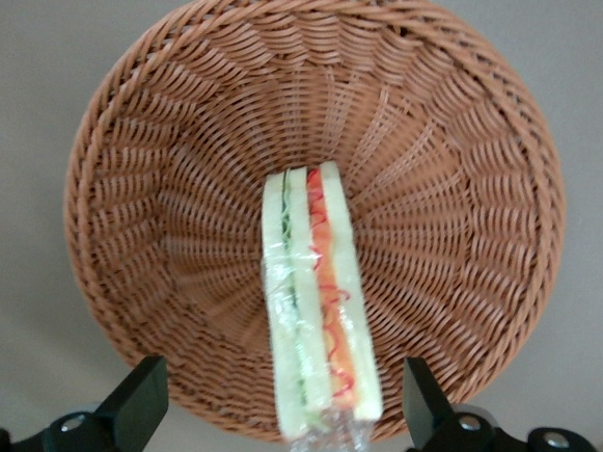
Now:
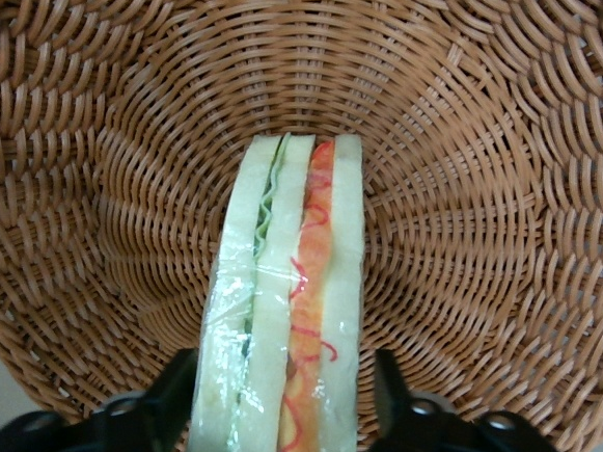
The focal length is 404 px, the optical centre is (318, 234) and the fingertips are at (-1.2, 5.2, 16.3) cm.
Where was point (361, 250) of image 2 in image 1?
[351, 232]
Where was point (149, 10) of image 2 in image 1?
[183, 110]
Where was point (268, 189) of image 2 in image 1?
[284, 208]
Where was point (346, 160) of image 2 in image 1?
[329, 179]
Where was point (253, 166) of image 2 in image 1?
[271, 195]
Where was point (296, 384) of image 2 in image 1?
[329, 317]
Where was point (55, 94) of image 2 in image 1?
[135, 150]
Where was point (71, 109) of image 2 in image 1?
[142, 160]
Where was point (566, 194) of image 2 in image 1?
[477, 169]
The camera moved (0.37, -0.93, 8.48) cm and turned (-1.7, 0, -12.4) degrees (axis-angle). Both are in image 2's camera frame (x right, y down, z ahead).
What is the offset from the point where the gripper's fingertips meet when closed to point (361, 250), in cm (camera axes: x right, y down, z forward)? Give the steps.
In image 1: (351, 232)
Lens distortion: small
Corrected for the turn = (351, 232) rotated by (1.7, 0, 12.4) degrees = (352, 227)
Parallax in y = 227 - 250 = -23 px
Pixels from centre = 227 - 234 = -7 px
Depth = (focal length · move down - pixels from centre · move ahead) / parallax = (404 · (-0.93) - (-7) · 8.48) / (-23) = (-375.72 - (-59.36)) / (-23) = -316.36 / (-23) = 13.8 cm
Right of the camera = (x - centre x) · depth / focal length = (361 - 318) · 13.8 / 404 = 1.5 cm
Down from the camera = (y - centre y) · depth / focal length = (250 - 234) · 13.8 / 404 = 0.5 cm
Offset = (right, down, depth) - fingertips = (1.5, 0.5, 13.8) - (-1.2, 5.2, 16.3) = (2.7, -4.7, -2.5) cm
If I closed now, would that point be between the fingertips? no
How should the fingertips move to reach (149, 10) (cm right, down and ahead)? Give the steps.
In image 1: (183, 110)
Lens distortion: small
Corrected for the turn = (183, 110) rotated by (1.7, 0, 12.4) degrees = (213, 70)
Parallax in x = 213 - 149 = 64 px
Pixels from centre = 213 - 318 = -105 px
Depth = (focal length · move right - pixels from centre · move ahead) / parallax = (404 · 0.37 - (-105) · 8.48) / 64 = (149.48 - (-890.4)) / 64 = 1039.88 / 64 = 16.2 cm
Right of the camera = (x - centre x) · depth / focal length = (149 - 318) · 16.2 / 404 = -6.8 cm
Down from the camera = (y - centre y) · depth / focal length = (10 - 234) · 16.2 / 404 = -9.0 cm
Offset = (right, down, depth) - fingertips = (-6.8, -9.0, 16.2) - (-1.2, 5.2, 16.3) = (-5.6, -14.2, -0.1) cm
If I closed now, would that point be between the fingertips? no
